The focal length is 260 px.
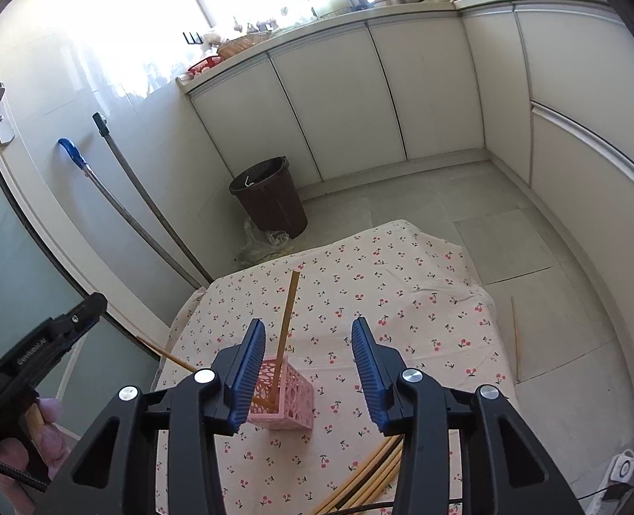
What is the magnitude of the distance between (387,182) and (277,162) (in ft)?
1.678

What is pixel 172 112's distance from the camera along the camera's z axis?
2.666ft

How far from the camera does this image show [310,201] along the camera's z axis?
4.181ft

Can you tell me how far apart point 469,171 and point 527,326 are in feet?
2.614

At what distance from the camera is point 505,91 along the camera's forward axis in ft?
1.985

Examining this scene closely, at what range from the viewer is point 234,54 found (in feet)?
2.804

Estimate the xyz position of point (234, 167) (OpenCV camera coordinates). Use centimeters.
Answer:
(-38.8, -42.6, 115.5)

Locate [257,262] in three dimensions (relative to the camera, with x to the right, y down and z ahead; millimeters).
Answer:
(-230, 19, 1013)

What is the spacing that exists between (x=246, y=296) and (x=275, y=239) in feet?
1.636

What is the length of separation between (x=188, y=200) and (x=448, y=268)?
85.9 centimetres

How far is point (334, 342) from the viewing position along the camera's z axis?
380 millimetres

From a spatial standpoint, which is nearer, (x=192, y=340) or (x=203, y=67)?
(x=192, y=340)

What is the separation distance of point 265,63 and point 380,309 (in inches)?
38.87

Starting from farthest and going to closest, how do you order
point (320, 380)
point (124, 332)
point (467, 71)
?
point (467, 71), point (124, 332), point (320, 380)

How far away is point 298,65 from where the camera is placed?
82.5cm

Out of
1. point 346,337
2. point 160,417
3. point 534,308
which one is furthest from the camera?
point 534,308

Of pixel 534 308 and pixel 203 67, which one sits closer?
pixel 534 308

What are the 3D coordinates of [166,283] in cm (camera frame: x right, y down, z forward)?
(-44.9, 7.7, 69.9)

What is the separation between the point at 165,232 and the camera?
73.6 cm

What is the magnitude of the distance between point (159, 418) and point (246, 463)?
1.066ft

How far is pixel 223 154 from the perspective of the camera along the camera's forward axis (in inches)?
43.65

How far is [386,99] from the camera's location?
896 mm

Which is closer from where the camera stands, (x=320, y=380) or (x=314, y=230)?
(x=320, y=380)
